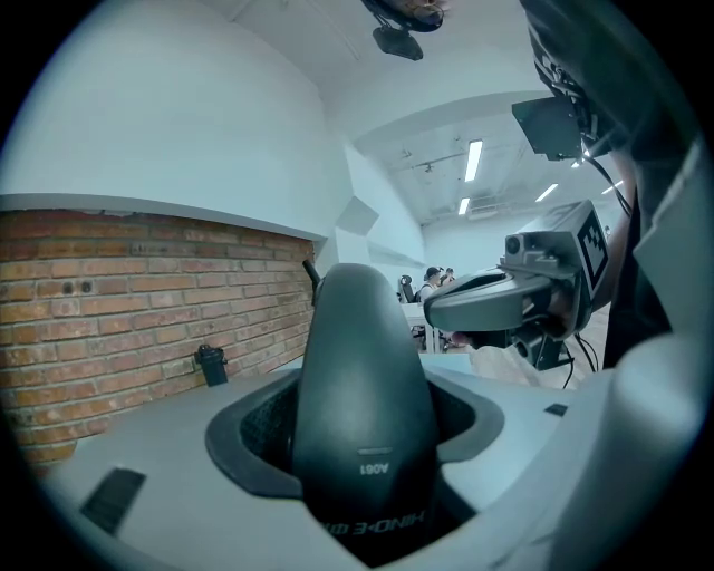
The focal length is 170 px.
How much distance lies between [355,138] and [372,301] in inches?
53.93

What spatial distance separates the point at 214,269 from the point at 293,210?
1.465 feet

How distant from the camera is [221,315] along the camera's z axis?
0.541 metres

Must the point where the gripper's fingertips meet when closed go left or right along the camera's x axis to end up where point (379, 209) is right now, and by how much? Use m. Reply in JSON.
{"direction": "right", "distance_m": 0.178}

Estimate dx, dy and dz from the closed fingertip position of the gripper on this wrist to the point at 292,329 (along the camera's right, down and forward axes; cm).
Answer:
(-33.7, 18.9, 72.5)

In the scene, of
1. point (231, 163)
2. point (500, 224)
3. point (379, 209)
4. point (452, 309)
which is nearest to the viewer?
point (452, 309)

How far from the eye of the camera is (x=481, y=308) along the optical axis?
0.309ft

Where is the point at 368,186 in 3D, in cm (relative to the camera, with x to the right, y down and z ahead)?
(9.2, -68.4, 109.0)

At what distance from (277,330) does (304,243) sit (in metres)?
0.528

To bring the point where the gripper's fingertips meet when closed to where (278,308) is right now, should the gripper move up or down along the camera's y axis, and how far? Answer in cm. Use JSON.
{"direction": "down", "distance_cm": 6.9}

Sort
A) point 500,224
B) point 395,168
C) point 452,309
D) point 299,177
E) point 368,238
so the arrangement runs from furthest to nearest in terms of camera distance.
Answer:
point 500,224, point 395,168, point 368,238, point 299,177, point 452,309

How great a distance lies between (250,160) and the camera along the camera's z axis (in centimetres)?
55.0

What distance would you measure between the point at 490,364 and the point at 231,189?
2694 mm

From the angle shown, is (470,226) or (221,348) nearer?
(221,348)

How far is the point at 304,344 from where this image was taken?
88.3cm

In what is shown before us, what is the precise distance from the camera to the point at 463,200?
13.437ft

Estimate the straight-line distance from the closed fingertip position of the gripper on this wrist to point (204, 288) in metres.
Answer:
0.683

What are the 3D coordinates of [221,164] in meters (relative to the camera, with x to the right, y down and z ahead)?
(-0.496, -0.441, 0.444)

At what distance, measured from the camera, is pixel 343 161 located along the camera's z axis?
897 millimetres

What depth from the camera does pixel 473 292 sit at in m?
0.104

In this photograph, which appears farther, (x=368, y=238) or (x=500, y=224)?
(x=500, y=224)

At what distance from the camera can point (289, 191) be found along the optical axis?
739 mm

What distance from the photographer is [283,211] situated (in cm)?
70.5

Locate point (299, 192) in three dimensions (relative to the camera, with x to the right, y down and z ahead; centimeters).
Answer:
(-29.5, -48.0, 79.9)

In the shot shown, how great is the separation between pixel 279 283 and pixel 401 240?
2.299 m

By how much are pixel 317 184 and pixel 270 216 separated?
45.2cm

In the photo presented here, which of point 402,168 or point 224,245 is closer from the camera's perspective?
point 224,245
